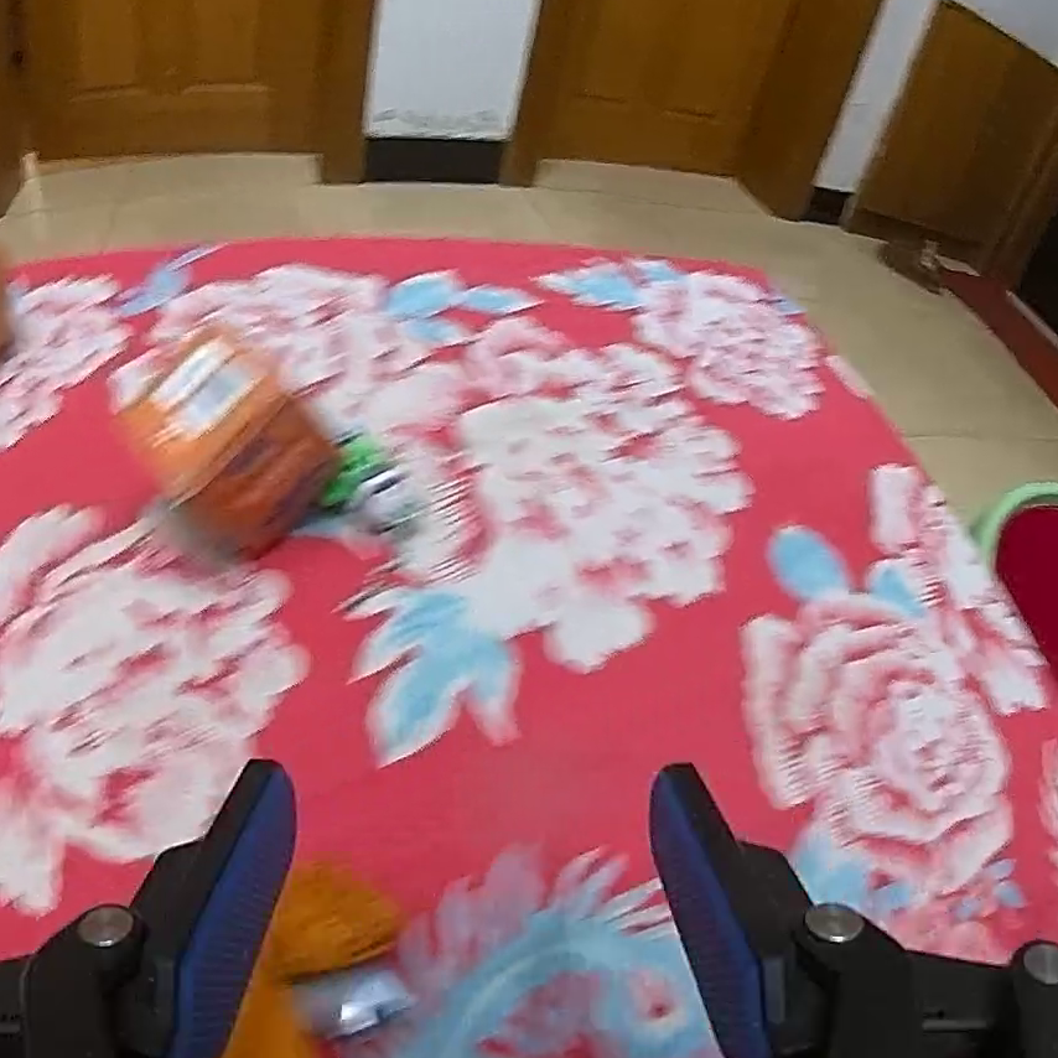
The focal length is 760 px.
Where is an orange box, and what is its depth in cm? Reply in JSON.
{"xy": [239, 456], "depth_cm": 19.7}
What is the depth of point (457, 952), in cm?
17.1
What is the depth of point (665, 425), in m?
0.31
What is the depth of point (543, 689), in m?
0.22
